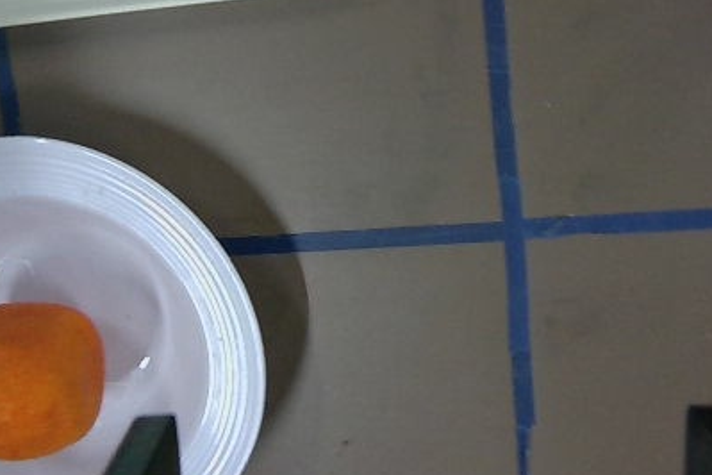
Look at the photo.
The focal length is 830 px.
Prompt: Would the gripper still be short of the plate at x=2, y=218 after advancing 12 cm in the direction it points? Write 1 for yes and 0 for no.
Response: 1

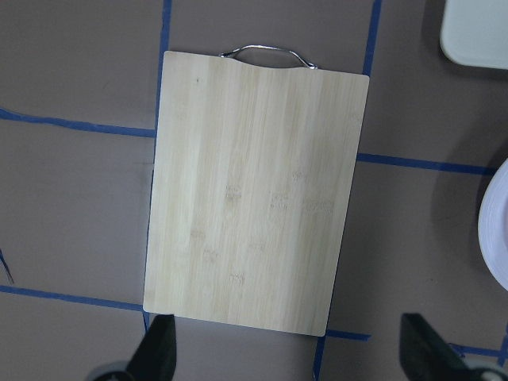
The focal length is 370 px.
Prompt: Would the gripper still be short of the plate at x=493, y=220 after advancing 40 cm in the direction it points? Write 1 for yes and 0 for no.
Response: 0

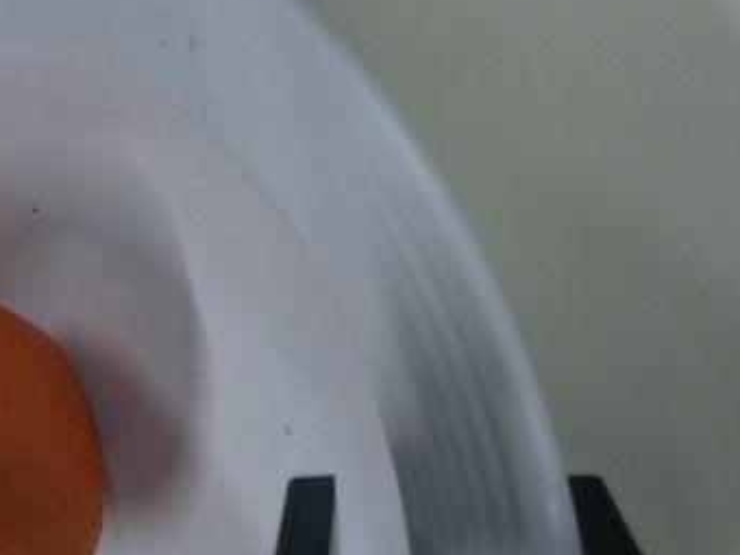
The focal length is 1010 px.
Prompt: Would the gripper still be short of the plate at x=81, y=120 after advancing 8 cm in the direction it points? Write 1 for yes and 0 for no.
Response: 0

